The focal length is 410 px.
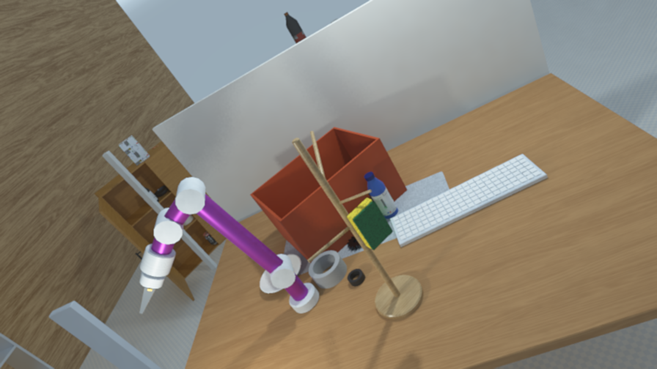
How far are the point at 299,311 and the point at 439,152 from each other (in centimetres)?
73.1

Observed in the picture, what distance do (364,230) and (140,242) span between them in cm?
215.8

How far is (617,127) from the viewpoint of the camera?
1.097 metres

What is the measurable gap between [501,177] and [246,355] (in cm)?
88.1

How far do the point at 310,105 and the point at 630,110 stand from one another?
1612 mm

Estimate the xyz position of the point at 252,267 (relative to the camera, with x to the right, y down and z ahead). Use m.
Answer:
(-0.276, 0.303, 1.473)

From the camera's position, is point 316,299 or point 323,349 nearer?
point 323,349

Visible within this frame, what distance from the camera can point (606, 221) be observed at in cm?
89.7

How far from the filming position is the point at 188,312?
259.7 centimetres

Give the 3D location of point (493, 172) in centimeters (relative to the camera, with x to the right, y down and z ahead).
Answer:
(48.3, -3.5, 118.4)

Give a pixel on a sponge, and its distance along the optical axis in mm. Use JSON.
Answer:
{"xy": [370, 223], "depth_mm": 826}

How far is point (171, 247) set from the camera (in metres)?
1.014

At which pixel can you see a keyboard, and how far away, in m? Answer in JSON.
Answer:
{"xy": [466, 198], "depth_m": 1.155}

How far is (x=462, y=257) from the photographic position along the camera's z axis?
40.26 inches

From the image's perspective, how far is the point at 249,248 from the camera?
104.0 centimetres

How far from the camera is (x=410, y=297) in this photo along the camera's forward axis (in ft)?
3.242

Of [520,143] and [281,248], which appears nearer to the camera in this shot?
[520,143]

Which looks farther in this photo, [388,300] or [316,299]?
[316,299]

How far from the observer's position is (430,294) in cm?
98.3
